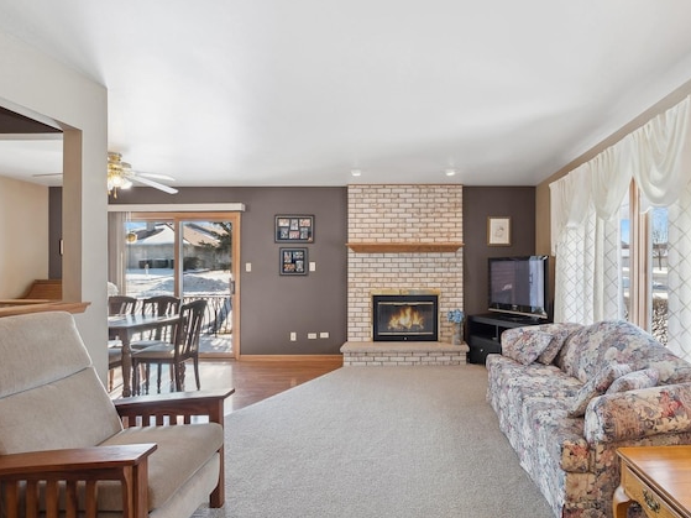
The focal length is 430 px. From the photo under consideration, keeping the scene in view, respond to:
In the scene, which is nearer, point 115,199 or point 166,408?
point 166,408

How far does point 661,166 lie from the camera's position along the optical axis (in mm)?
2664

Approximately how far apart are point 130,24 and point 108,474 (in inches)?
75.3

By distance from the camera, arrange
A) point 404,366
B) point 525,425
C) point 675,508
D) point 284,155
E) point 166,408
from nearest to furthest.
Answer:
point 675,508 < point 166,408 < point 525,425 < point 284,155 < point 404,366

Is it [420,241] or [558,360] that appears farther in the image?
[420,241]

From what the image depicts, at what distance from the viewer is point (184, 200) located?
6.14 m

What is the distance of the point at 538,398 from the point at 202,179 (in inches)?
188

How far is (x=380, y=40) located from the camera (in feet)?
7.20

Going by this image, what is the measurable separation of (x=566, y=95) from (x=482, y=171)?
2.29 meters

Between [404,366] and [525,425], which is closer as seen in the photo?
[525,425]

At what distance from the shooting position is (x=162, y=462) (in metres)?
1.69

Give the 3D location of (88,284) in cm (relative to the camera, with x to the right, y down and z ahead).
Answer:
(-154, 15, 257)

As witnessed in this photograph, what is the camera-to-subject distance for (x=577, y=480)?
2003mm

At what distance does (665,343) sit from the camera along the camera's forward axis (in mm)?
3033

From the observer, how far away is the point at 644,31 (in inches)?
84.0

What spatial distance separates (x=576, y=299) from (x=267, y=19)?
150 inches

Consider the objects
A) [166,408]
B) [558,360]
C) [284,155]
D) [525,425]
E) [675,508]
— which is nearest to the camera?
[675,508]

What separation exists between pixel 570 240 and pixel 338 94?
2.96 meters

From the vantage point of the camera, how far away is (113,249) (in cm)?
602

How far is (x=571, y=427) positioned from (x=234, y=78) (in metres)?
2.69

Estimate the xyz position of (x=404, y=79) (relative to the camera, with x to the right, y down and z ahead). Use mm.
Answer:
(364, -1105, 2658)

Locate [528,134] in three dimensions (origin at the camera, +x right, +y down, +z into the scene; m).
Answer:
(1.59, -1.09, 3.77)

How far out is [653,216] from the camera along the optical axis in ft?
10.7
